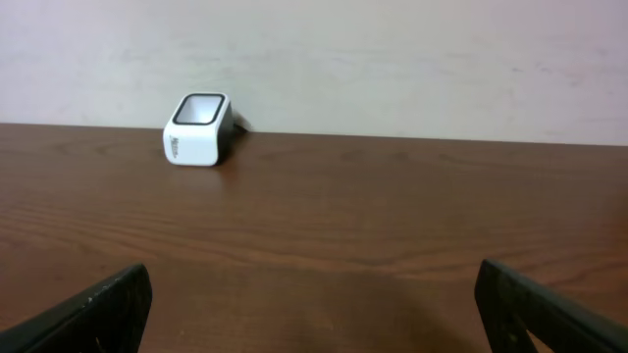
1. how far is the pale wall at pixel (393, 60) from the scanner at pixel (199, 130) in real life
32.8 cm
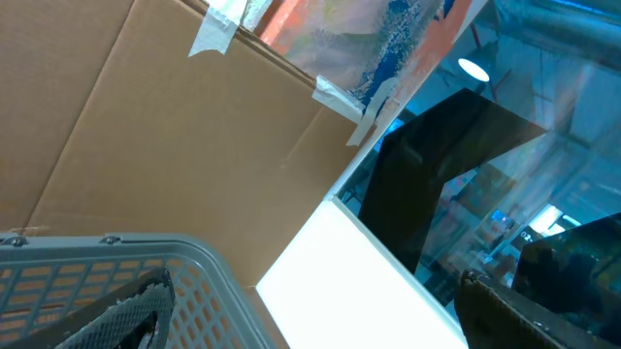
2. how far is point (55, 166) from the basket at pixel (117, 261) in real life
15.6 cm
